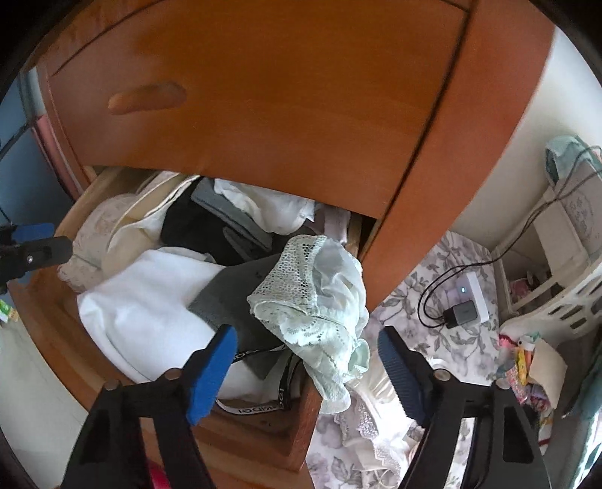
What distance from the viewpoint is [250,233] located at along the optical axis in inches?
7.17

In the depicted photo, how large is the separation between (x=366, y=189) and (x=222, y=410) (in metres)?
0.208

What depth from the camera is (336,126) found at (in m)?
0.108

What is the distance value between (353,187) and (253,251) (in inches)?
3.73

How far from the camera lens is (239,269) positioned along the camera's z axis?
175 millimetres

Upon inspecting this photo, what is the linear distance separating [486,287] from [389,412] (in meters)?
0.422

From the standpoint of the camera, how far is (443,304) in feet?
1.416

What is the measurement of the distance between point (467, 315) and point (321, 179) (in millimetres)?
426

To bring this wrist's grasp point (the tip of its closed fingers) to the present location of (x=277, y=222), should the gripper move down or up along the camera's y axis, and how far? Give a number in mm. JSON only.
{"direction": "up", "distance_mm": 71}

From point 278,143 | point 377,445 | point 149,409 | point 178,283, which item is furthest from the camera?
point 377,445

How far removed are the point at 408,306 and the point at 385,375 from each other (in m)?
0.187

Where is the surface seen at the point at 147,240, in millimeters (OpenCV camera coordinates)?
(-138, -22, 171)

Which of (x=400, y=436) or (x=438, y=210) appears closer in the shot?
(x=438, y=210)

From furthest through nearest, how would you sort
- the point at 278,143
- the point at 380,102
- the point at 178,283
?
the point at 178,283 → the point at 278,143 → the point at 380,102

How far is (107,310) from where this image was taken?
11.8cm

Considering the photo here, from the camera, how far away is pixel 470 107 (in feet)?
0.230

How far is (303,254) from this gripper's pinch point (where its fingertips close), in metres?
0.054

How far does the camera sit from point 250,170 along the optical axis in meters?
0.151

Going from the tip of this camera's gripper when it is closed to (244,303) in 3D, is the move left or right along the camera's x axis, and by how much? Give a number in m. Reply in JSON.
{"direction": "left", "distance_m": 0.046}

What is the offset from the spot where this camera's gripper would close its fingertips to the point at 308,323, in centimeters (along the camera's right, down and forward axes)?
(0.1, -0.2, 0.7)

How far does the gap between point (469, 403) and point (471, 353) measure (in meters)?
0.464

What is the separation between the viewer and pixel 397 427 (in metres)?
0.278

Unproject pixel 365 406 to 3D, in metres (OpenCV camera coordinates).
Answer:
(0.083, 0.193, 0.271)

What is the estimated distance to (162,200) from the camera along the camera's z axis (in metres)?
0.155

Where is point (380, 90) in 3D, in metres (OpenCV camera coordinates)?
(0.036, -0.083, 0.083)

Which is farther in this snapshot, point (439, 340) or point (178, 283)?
point (439, 340)

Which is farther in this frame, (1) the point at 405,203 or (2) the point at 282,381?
(2) the point at 282,381
